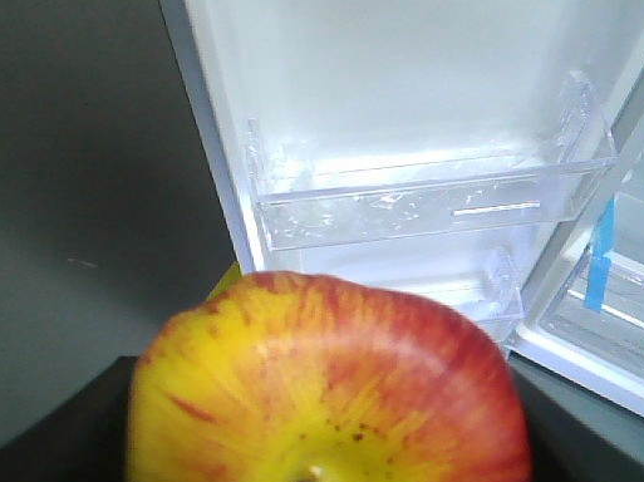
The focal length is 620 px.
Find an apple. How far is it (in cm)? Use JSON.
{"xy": [325, 423], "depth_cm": 8.8}
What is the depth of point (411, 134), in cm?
54.6
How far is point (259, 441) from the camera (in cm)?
8.3
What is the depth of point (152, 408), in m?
0.084
